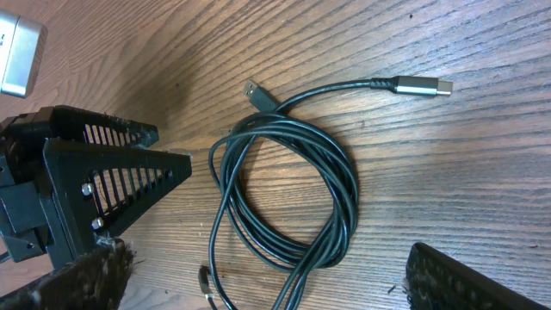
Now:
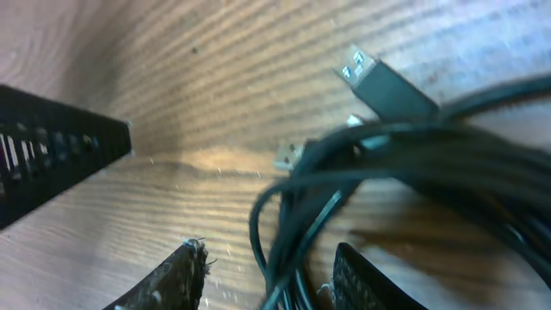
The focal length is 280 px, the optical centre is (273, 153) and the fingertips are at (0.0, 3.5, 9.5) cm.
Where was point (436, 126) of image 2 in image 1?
[269, 114]
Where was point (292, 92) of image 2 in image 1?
[227, 104]
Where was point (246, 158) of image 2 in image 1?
[210, 140]
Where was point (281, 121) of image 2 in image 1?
[224, 119]
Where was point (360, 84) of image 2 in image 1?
[251, 98]
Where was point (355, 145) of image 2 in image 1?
[248, 123]
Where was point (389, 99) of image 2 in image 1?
[262, 103]
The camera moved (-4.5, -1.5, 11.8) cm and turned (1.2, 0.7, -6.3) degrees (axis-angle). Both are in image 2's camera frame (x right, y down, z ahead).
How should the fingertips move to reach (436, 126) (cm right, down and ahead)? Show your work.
Same point in image 1: (269, 114)
Lens distortion: small
Corrected for the turn = (269, 114) rotated by (-1.2, -0.7, 6.3) degrees = (270, 120)
Shift in x = 270 − 436 = -166 px
Pixels from centre = 270 − 273 = -3 px
Depth = (focal length × move right − pixels from centre × move ahead) / shift = (280 × (-4.5) − (-3) × 11.8) / (-166) = (-1260 − (-35.4)) / (-166) = -1224.6 / (-166) = 7.4 cm
Right of the camera = (x − centre x) × depth / focal length = (436 − 273) × 7.4 / 280 = 4.3 cm
Down from the camera = (y − centre y) × depth / focal length = (126 − 153) × 7.4 / 280 = -0.7 cm
From the fingertips = (right, down, depth) − fingertips = (4.3, -0.7, 7.4) − (0.0, 3.5, 9.5) = (4.3, -4.2, -2.1) cm
Between the fingers? no
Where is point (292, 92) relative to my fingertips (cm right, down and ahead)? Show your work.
Same point in image 1: (227, 104)
Lens distortion: small
Corrected for the turn = (227, 104) rotated by (-1.2, -0.7, 6.3) degrees = (229, 105)
Shift in x = 229 − 292 = -63 px
Pixels from centre = 229 − 273 = -44 px
Depth = (focal length × move right − pixels from centre × move ahead) / shift = (280 × (-4.5) − (-44) × 11.8) / (-63) = (-1260 − (-519.2)) / (-63) = -740.8 / (-63) = 11.8 cm
Right of the camera = (x − centre x) × depth / focal length = (292 − 273) × 11.8 / 280 = 0.8 cm
Down from the camera = (y − centre y) × depth / focal length = (92 − 153) × 11.8 / 280 = -2.6 cm
From the fingertips = (right, down, depth) − fingertips = (0.8, -2.6, 11.8) − (0.0, 3.5, 9.5) = (0.8, -6.1, 2.3) cm
Between the fingers? no
